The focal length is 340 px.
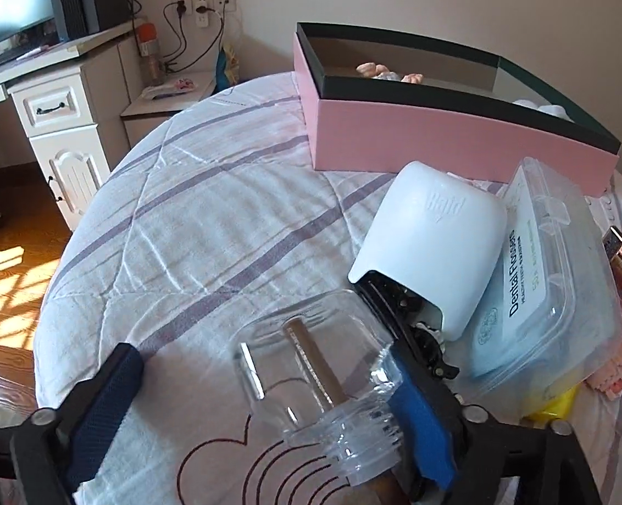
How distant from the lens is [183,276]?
0.428 feet

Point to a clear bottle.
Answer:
(318,376)

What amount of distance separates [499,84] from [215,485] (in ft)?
1.636

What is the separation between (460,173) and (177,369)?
0.665 ft

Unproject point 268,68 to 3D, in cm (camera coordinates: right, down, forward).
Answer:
(-14.5, -74.2, 121.7)

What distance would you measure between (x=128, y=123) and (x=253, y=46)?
22.78 inches

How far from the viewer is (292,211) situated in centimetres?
16.5

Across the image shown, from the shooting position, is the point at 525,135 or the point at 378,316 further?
the point at 525,135

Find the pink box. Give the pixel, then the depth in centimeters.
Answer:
(455, 140), 19.1 centimeters

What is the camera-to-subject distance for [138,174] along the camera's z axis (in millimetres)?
184

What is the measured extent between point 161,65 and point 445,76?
1158mm

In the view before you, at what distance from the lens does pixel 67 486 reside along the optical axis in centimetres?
4.5

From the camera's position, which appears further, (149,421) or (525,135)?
(525,135)

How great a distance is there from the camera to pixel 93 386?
74mm

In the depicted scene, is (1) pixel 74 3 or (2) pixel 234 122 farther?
(1) pixel 74 3

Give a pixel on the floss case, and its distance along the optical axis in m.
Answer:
(533, 289), 0.083 m

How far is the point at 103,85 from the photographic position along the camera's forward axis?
79.1cm

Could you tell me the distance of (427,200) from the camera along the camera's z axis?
11.1 cm

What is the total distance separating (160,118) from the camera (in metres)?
0.955

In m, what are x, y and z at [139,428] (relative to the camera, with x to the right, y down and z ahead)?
(-0.052, 0.056, 0.087)
